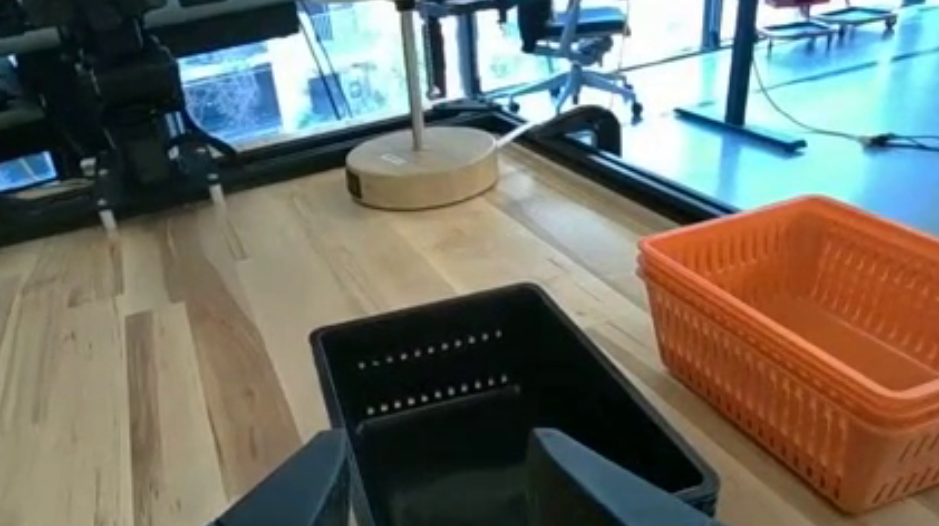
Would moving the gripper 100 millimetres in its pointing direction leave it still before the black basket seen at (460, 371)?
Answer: yes
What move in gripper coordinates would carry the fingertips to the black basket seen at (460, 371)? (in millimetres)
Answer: Shift 31 millimetres right, 88 millimetres down and 239 millimetres forward.
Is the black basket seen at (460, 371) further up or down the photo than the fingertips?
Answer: The black basket seen at (460, 371) is further up in the photo.
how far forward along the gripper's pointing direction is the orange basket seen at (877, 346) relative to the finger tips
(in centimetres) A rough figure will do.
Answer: About 24 centimetres, forward only.
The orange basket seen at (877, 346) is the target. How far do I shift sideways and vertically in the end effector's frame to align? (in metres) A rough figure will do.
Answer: Shift 0.24 metres right and 0.08 metres down.
